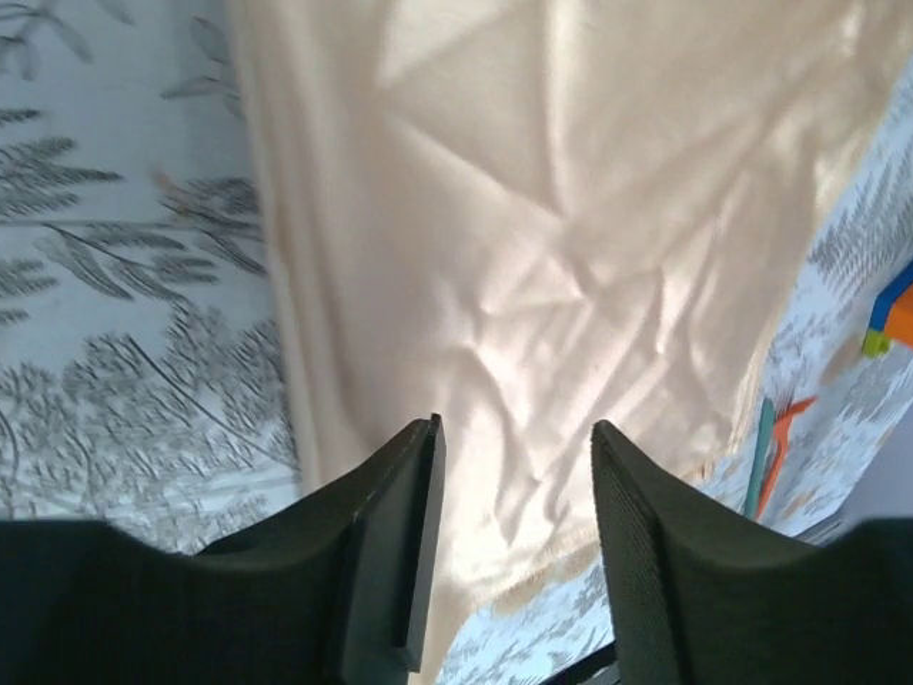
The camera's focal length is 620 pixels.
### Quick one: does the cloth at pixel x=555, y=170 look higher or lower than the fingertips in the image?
higher

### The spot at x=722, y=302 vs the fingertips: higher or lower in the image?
higher

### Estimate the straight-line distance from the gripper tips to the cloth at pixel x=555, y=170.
7.1 cm

